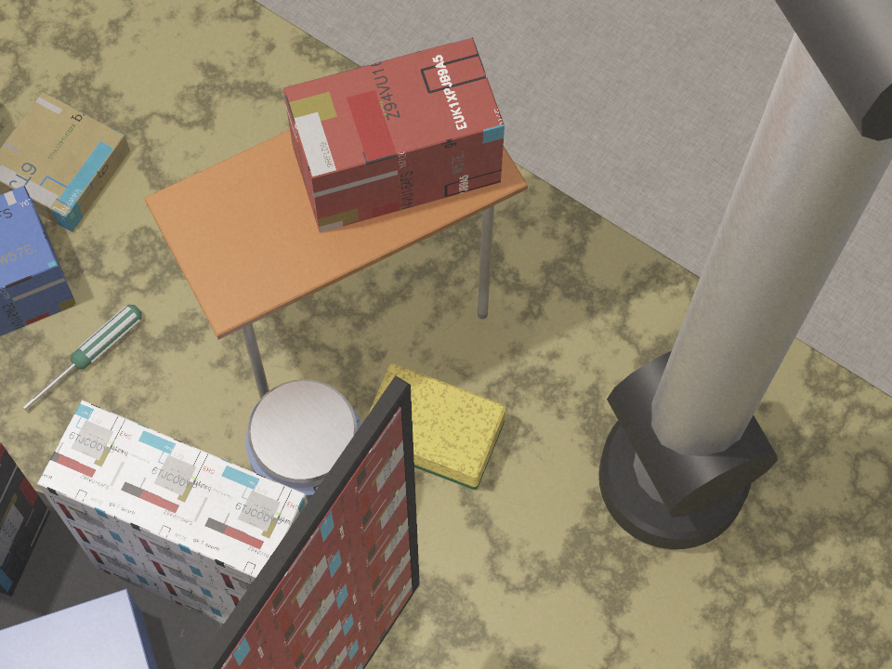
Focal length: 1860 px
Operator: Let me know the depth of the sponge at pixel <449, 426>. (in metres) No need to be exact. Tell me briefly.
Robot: Maybe 1.3 m.
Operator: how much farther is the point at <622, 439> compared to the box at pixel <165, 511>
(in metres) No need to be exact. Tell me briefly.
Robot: About 0.2 m further away.
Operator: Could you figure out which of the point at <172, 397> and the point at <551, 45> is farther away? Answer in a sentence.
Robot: I'd go with the point at <551, 45>.
